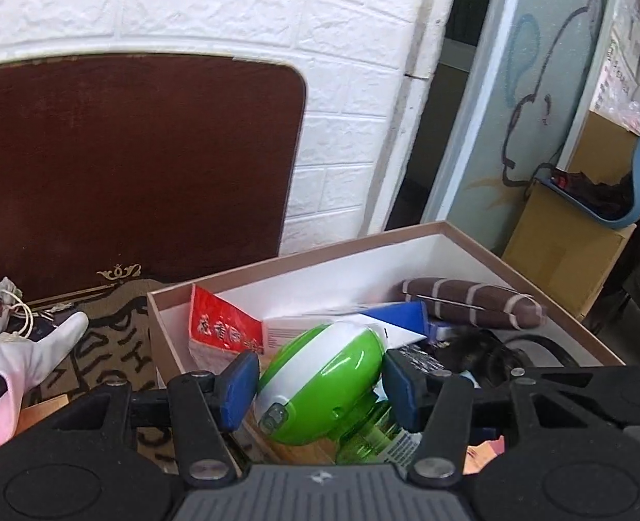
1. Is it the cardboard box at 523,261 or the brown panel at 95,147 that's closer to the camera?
The brown panel is in front.
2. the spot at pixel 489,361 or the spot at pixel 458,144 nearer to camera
The spot at pixel 489,361 is closer to the camera.
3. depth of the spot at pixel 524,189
About 103.3 cm.
